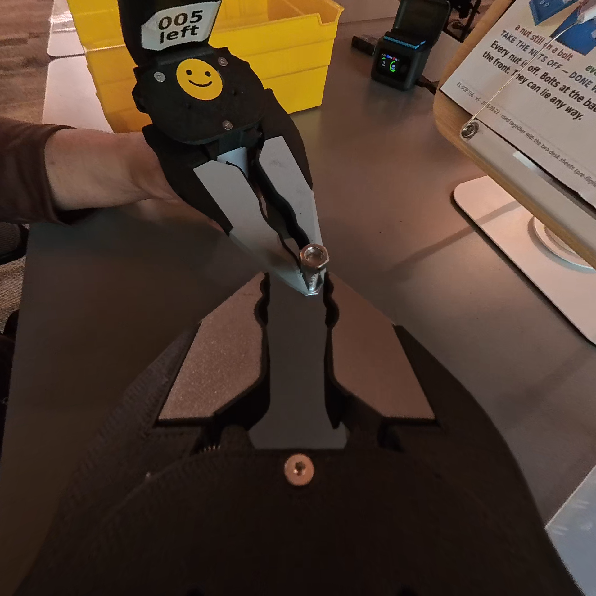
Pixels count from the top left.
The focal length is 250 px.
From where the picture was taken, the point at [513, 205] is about 11.5 inches away.
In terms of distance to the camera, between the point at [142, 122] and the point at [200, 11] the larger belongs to the point at [142, 122].
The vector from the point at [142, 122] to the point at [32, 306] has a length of 9.0 inches.
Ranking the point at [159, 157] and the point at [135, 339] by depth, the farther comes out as the point at [135, 339].
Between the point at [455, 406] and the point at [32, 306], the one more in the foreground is the point at [455, 406].
